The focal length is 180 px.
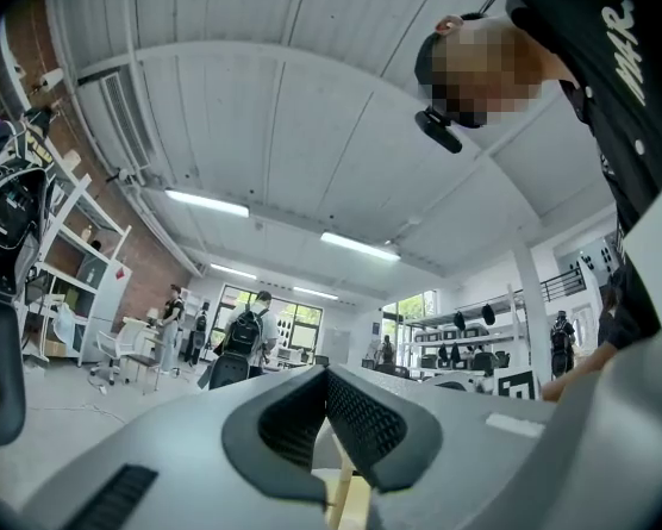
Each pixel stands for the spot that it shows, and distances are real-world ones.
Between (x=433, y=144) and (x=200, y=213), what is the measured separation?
12.218ft

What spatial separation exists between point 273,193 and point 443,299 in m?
8.861

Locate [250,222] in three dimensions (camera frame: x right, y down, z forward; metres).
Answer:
(-1.415, -0.769, 2.982)

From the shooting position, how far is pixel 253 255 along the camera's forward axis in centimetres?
410.4

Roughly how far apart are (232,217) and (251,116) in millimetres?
1896

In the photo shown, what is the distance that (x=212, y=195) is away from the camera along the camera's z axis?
7.976 feet

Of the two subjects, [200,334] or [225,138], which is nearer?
[225,138]

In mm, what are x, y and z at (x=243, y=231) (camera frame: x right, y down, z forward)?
(-1698, -661, 3267)

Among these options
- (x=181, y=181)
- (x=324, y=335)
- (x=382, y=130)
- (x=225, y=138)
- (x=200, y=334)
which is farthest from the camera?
(x=324, y=335)

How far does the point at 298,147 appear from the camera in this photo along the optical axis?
1.694 metres

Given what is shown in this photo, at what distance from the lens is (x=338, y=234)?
7.712ft

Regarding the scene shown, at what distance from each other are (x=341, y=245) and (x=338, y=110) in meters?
2.173

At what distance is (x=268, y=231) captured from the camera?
10.354 feet

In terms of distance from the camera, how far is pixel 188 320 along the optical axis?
13.999 feet

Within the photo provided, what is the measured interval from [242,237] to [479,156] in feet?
12.692

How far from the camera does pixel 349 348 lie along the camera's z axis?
18.354 feet

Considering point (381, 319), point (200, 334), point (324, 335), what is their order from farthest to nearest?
point (381, 319) → point (324, 335) → point (200, 334)

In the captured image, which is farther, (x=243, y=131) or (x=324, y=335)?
(x=324, y=335)

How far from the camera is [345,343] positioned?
561.0 centimetres

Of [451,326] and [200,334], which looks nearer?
[451,326]

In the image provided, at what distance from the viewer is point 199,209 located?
2761mm

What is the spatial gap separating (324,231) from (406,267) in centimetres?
203.9

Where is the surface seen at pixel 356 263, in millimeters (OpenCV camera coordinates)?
(529, -26, 3692)
